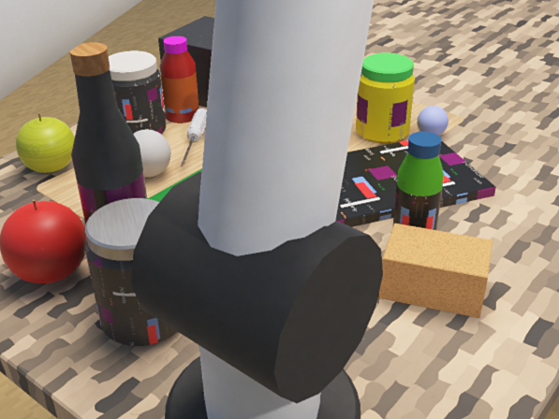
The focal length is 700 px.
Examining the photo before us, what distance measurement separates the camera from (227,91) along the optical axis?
1.195ft

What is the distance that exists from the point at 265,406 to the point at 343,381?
0.304 ft

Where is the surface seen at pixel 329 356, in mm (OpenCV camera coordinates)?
(30, 90, 427)

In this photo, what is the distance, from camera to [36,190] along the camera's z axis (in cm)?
82.2

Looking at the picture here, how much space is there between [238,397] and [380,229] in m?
0.342

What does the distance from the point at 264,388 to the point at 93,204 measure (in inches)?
10.20

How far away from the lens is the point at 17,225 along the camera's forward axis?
637 mm

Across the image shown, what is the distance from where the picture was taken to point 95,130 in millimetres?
581

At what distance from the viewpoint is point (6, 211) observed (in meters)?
0.784

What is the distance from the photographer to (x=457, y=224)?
29.59 inches

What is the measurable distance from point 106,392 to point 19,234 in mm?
175

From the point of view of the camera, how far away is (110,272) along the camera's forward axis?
0.554 meters

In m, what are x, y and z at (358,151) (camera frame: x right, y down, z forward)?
(0.097, -0.072, 0.864)

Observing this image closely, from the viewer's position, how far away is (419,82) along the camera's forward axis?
1065 millimetres

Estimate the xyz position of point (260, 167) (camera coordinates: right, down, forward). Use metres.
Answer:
(-0.010, -0.022, 0.370)

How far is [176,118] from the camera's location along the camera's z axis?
959 mm
